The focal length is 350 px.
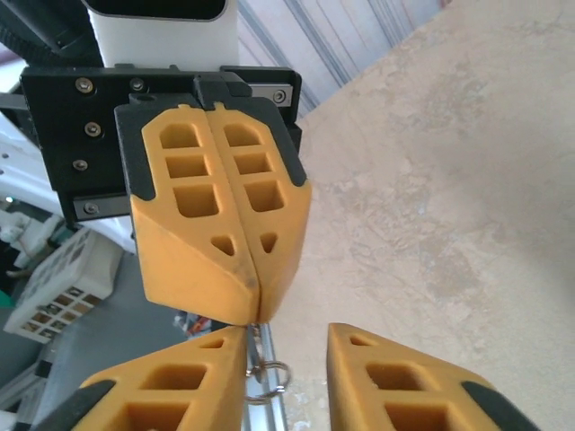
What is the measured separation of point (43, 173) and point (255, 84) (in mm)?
331

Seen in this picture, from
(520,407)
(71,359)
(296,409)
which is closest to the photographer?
(520,407)

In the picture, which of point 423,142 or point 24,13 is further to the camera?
point 423,142

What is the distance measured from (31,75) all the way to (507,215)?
0.347 metres

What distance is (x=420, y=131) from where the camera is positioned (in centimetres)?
44.0

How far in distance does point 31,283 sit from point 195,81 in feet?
2.842

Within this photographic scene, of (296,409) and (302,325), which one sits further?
(302,325)

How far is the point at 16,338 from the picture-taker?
76.9cm

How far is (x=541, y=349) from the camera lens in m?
0.245

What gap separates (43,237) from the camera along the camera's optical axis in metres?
1.151

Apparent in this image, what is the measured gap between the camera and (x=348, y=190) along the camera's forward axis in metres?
0.460

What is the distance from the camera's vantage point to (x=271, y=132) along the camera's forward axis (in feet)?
0.372

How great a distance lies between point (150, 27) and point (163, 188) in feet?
0.204

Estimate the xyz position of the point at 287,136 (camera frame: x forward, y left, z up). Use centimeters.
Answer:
(11.4, -0.1, 2.5)

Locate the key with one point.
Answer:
(255, 348)

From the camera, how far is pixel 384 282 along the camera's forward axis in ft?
1.153

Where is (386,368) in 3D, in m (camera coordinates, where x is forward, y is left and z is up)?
(0.072, -0.021, -0.032)

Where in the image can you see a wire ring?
(271, 381)

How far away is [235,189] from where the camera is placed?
0.097 metres
